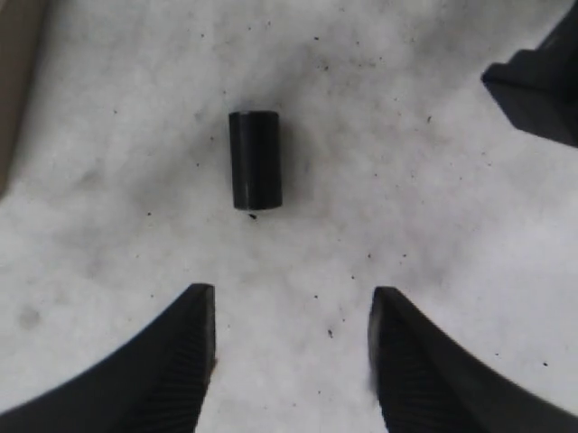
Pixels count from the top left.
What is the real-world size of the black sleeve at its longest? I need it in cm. 3.2 cm.
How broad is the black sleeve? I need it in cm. 1.6 cm.
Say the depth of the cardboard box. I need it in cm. 14.8 cm.
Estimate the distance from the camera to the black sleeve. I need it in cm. 14.6 cm.
